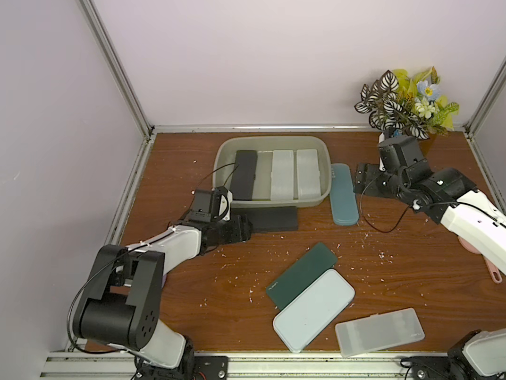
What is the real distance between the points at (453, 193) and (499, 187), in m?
0.74
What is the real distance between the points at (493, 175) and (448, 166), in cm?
18.4
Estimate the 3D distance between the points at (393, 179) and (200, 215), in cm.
41.7
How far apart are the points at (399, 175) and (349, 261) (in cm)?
41.2
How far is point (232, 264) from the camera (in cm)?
91.9
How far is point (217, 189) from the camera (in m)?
0.89
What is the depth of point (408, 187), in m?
0.57
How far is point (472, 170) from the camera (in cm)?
112.1
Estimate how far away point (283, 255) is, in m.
0.93
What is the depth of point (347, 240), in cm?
96.1
